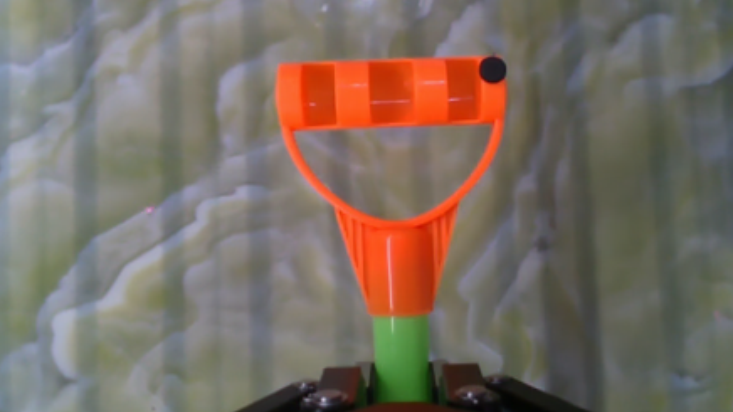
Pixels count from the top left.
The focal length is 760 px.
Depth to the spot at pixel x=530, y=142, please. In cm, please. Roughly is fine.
37 cm
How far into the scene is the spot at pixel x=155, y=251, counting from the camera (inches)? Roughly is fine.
15 in
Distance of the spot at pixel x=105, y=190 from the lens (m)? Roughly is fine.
0.37 m
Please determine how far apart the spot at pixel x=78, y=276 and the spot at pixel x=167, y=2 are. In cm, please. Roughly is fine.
14 cm
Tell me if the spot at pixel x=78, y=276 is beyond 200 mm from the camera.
Yes
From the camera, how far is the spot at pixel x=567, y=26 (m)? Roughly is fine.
0.37 m
